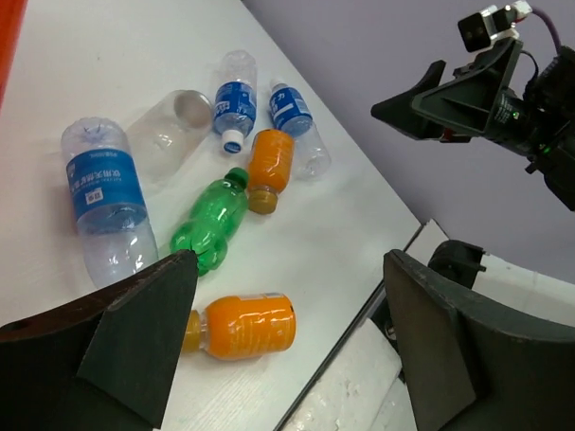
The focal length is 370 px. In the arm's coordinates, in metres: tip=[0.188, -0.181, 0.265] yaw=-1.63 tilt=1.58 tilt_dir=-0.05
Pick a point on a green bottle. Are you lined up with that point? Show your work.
Green bottle: pixel (218, 212)
Going straight down, the gripper lands at: (112, 388)
Error right in the picture: about 0.047 m
Error up in the picture: about 0.184 m
Picture right, in the arm's axes = (cos(yaw), sin(yaw)) = (cos(-1.63), sin(-1.63)) = (-0.059, -0.998)
Picture up, in the arm's axes = (-sin(yaw), cos(yaw)) = (0.998, -0.059)
Move = error right * picture right + error up * picture up = 0.047 * (-0.059, -0.998) + 0.184 * (0.998, -0.059) = (0.181, -0.058) m
Goal = tip + move = (0.188, -0.181) + (0.181, -0.058) = (0.369, -0.239) m
Length of the move = sqrt(0.181^2 + (-0.058)^2) = 0.190 m
Lined up (within 0.02 m)? 0.190 >= 0.02, so no
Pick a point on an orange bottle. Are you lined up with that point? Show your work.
Orange bottle: pixel (239, 327)
Going straight down, the gripper lands at: (112, 388)
Error right in the picture: about 0.088 m
Error up in the picture: about 0.059 m
Picture right, in the arm's axes = (cos(yaw), sin(yaw)) = (cos(-1.63), sin(-1.63)) = (-0.059, -0.998)
Picture up, in the arm's axes = (-sin(yaw), cos(yaw)) = (0.998, -0.059)
Move = error right * picture right + error up * picture up = 0.088 * (-0.059, -0.998) + 0.059 * (0.998, -0.059) = (0.054, -0.091) m
Goal = tip + move = (0.188, -0.181) + (0.054, -0.091) = (0.242, -0.272) m
Length of the move = sqrt(0.054^2 + (-0.091)^2) = 0.106 m
Lined up (within 0.02 m)? 0.106 >= 0.02, so no
